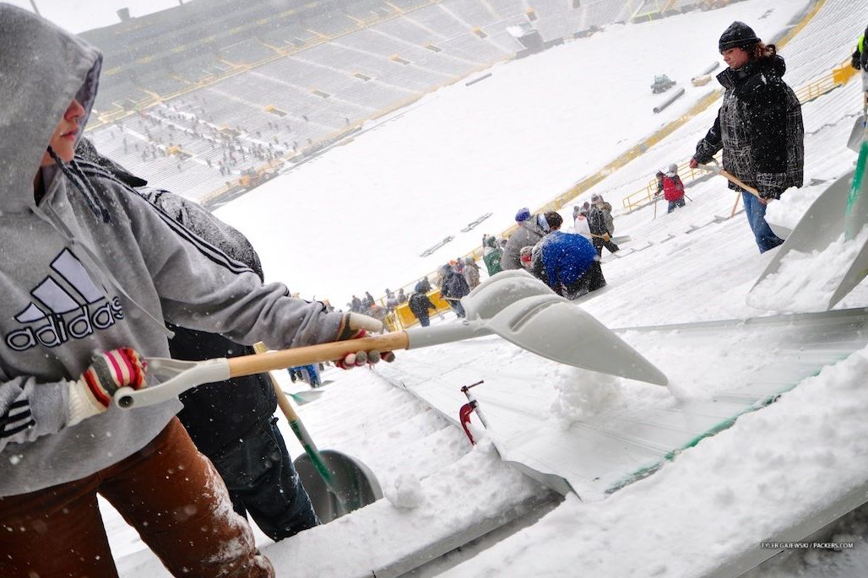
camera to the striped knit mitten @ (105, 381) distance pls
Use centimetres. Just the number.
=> 122
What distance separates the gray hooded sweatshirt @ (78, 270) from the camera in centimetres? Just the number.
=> 126
